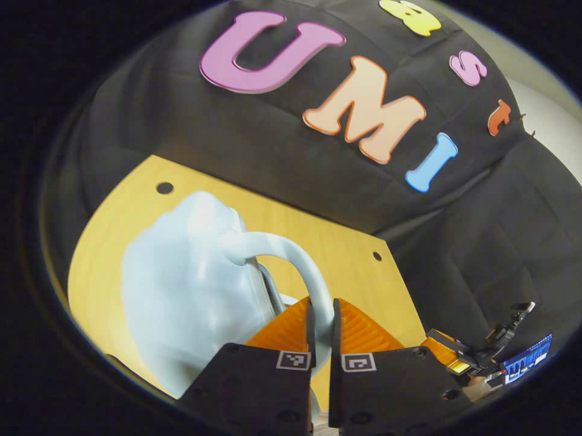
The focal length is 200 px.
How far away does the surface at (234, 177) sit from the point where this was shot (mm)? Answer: 615 mm
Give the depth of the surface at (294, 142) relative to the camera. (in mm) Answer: 510 mm
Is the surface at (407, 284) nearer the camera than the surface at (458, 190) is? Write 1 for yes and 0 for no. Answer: 0
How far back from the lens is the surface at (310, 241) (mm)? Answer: 633 mm
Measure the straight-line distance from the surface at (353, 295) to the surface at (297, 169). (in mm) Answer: 479 mm
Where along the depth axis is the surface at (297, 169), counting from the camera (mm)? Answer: 587 mm
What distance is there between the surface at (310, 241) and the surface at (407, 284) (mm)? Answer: 659 mm
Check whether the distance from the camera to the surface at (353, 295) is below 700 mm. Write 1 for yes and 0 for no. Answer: 1
